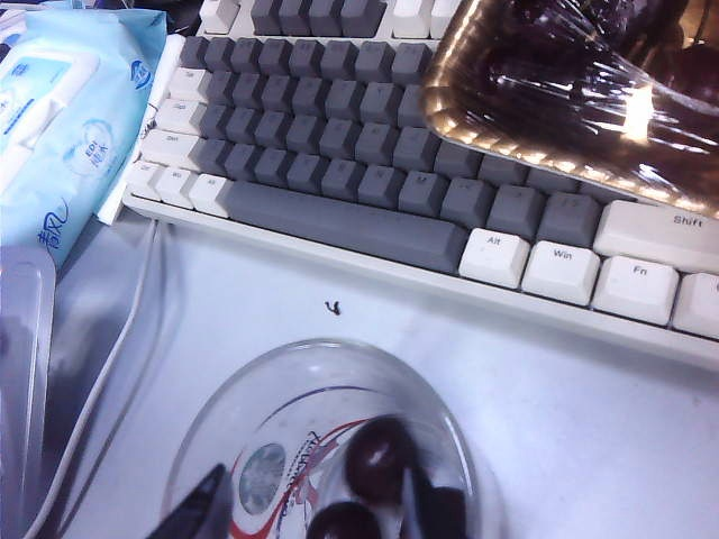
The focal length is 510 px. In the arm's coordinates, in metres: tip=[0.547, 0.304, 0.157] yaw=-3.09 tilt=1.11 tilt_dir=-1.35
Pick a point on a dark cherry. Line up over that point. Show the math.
Dark cherry: at (348, 519)
Spot straight below the gripper: (442, 521)
Gap right in the picture ≈ -0.026 m
Gap up in the picture ≈ -0.002 m
Picture right, in the arm's axes = (cos(yaw), sin(yaw)) = (cos(-3.09), sin(-3.09)) = (-0.999, -0.052)
Picture up, in the arm's axes = (-sin(yaw), cos(yaw)) = (0.052, -0.999)
Move = gap right × picture right + gap up × picture up = -0.026 × (-0.999, -0.052) + (-0.002) × (0.052, -0.999) = (0.026, 0.003) m
Target = tip + move = (0.547, 0.304) + (0.026, 0.003) = (0.573, 0.307) m
Length of the move = √(0.026² + 0.003²) = 0.026 m
Lined up already (within 0.02 m)? 0.026 ≥ 0.02, so no
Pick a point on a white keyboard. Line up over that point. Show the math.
White keyboard: at (290, 145)
Spot straight below the gripper: (442, 521)
Gap right in the picture ≈ -0.053 m
Gap up in the picture ≈ 0.155 m
Picture right, in the arm's axes = (cos(yaw), sin(yaw)) = (cos(-3.09), sin(-3.09)) = (-0.999, -0.052)
Picture up, in the arm's axes = (-sin(yaw), cos(yaw)) = (0.052, -0.999)
Move = gap right × picture right + gap up × picture up = -0.053 × (-0.999, -0.052) + 0.155 × (0.052, -0.999) = (0.061, -0.152) m
Target = tip + move = (0.547, 0.304) + (0.061, -0.152) = (0.608, 0.152) m
Length of the move = √(0.061² + (-0.152)²) = 0.164 m
Lined up already (within 0.02 m)? 0.164 ≥ 0.02, so no
